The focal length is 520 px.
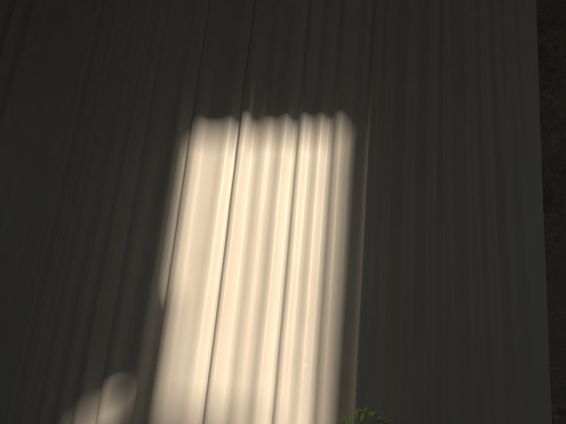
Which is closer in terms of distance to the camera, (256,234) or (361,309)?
(361,309)

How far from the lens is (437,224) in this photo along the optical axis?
489cm

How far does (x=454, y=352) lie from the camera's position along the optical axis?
4.46 m

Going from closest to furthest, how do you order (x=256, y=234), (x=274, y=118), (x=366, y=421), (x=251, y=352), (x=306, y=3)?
(x=366, y=421) < (x=251, y=352) < (x=256, y=234) < (x=274, y=118) < (x=306, y=3)

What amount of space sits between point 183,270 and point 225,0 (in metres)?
3.35

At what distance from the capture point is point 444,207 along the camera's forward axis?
491 centimetres

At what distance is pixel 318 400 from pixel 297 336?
0.63m

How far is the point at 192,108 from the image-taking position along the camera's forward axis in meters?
6.11

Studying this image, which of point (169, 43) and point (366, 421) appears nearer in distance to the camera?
point (366, 421)

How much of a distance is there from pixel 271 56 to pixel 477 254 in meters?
3.15

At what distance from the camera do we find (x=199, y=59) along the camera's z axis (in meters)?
6.34

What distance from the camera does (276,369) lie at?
4.74 metres

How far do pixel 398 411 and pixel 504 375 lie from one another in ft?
3.15

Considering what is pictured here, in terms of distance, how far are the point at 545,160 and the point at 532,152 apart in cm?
21

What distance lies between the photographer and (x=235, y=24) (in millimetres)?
6357

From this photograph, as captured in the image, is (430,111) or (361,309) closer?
(361,309)

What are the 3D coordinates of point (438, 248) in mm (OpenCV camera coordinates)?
(1449, 340, 4790)

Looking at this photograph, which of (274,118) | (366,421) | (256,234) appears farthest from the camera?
(274,118)

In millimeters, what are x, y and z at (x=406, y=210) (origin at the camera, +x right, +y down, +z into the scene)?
(1184, -12, 5007)

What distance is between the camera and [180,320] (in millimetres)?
5107

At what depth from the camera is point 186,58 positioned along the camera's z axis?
6.27 m

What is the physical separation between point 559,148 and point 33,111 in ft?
19.5

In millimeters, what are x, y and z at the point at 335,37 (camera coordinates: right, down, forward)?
(582, -1917, 6002)
